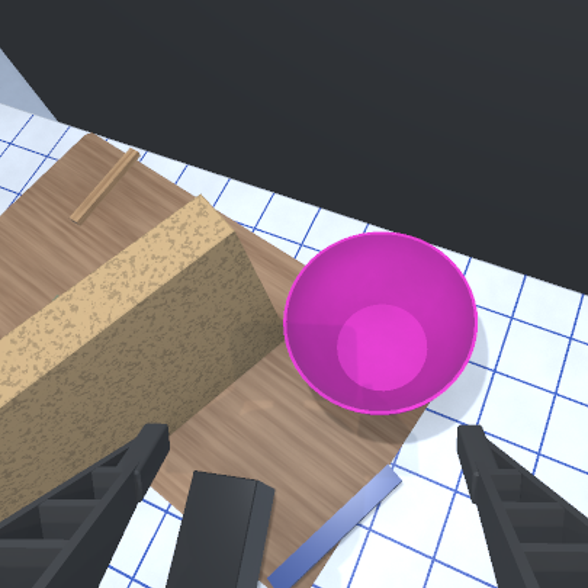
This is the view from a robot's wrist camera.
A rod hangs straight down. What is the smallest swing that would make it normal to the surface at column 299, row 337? about 70 degrees
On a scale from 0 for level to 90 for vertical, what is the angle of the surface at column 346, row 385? about 58 degrees
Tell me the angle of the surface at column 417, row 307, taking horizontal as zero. about 56 degrees
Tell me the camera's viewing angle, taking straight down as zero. about 25 degrees
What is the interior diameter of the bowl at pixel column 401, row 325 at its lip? about 12.6 cm
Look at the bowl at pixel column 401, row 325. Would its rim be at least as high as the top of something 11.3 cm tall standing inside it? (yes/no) no
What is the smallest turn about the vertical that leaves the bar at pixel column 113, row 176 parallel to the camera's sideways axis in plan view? about 57 degrees
